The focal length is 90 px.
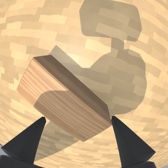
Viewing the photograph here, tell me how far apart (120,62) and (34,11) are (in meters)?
0.128

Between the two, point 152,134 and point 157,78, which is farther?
point 152,134

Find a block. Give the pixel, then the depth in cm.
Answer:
[63,98], 7.4 cm

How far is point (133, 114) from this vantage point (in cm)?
12.1

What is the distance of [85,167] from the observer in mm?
204

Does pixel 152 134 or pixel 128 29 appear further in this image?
pixel 152 134

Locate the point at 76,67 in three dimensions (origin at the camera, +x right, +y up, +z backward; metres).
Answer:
(-0.009, 0.019, -0.105)

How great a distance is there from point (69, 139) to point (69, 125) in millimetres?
93

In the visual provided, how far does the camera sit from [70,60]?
103 millimetres

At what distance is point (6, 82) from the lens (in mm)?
120

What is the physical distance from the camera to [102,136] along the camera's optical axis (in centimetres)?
14.1

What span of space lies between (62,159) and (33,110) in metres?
0.179

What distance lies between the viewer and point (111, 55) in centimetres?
9.7

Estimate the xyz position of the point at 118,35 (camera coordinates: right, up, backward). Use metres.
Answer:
(0.039, 0.054, -0.089)

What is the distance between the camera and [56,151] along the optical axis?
6.89 inches

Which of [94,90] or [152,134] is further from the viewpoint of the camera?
[152,134]

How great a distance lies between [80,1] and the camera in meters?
0.077
